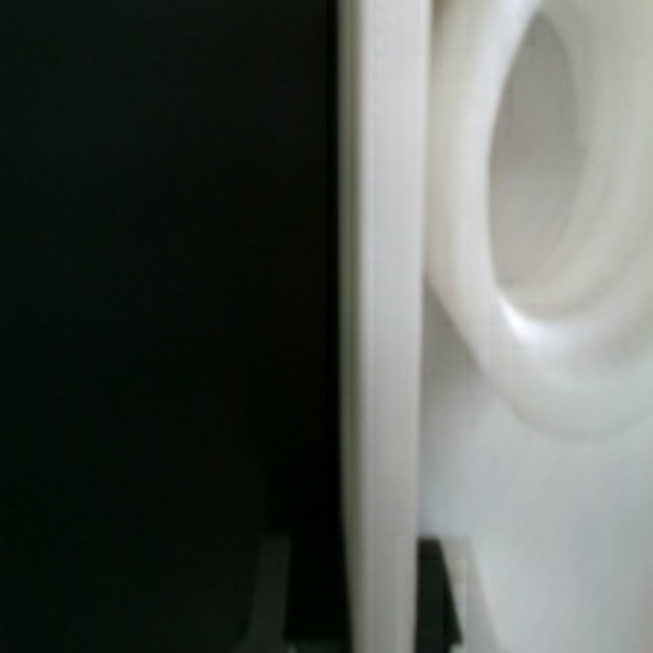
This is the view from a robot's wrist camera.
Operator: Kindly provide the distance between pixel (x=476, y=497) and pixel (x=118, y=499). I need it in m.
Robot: approx. 0.064 m
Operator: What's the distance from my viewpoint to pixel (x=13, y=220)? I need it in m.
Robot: approx. 0.072 m
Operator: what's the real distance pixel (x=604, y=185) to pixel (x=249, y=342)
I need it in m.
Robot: approx. 0.056 m
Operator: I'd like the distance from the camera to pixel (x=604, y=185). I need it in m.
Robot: approx. 0.067 m
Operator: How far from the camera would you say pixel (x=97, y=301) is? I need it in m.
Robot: approx. 0.075 m
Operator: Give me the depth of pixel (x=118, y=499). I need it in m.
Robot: approx. 0.081 m
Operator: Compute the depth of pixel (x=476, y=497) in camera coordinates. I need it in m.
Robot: approx. 0.084 m
